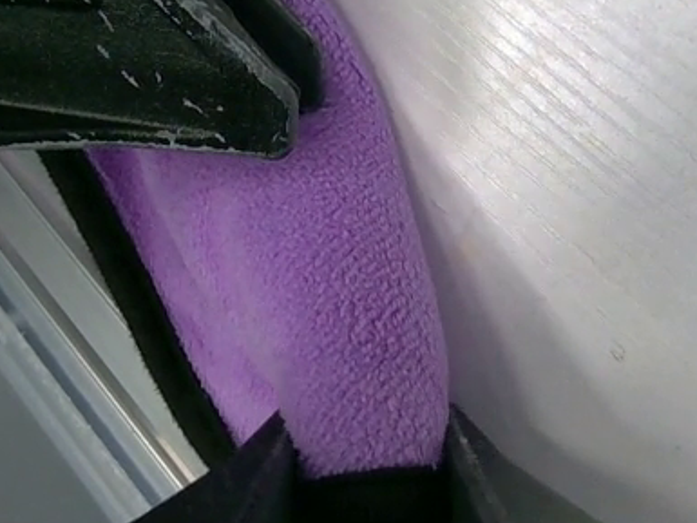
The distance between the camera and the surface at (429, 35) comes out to 13.7 cm.
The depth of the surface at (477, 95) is 13.3 cm.
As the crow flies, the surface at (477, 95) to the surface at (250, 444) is 7.4 cm.
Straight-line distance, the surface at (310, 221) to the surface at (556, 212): 4.4 cm.
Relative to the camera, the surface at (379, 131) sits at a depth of 14.0 cm.
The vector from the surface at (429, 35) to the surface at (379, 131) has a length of 2.0 cm.
